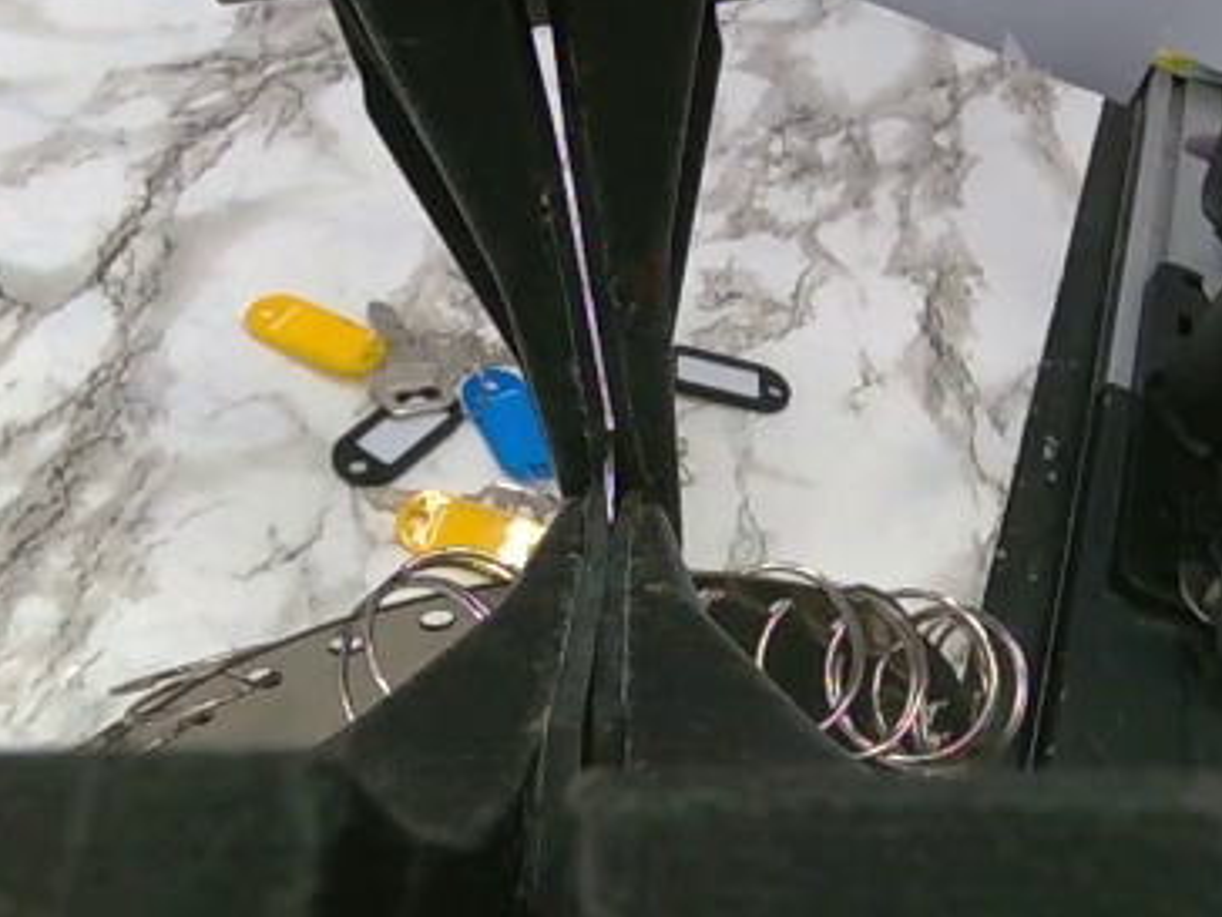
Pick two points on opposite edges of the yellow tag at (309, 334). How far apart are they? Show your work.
Actual size ≈ 4.9 cm
Endpoints: (249, 308), (381, 365)
Apparent size = √((381 - 249)² + (365 - 308)²) = 144 px
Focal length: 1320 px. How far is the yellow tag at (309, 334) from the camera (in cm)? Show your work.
Depth = focal length · actual size / apparent size = 1320 · 4.9 / 144 = 44.9 cm
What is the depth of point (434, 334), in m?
0.443
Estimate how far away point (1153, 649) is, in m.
0.422
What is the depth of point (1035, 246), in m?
0.573
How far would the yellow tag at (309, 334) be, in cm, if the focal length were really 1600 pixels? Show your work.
Depth = focal length · actual size / apparent size = 1600 · 4.9 / 144 = 54.4 cm
